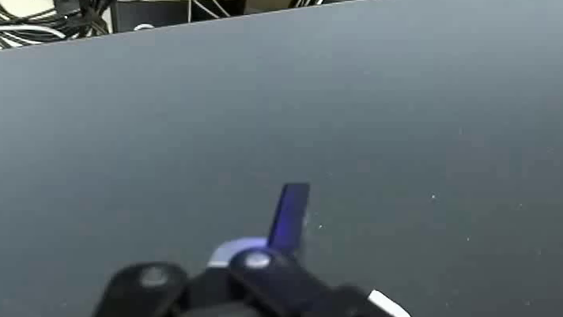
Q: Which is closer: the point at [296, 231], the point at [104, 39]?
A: The point at [296, 231], I think.
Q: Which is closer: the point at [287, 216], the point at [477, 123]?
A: The point at [287, 216], I think.
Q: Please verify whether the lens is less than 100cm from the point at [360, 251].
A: Yes.
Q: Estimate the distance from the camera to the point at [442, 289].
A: I'd say 58.9cm.
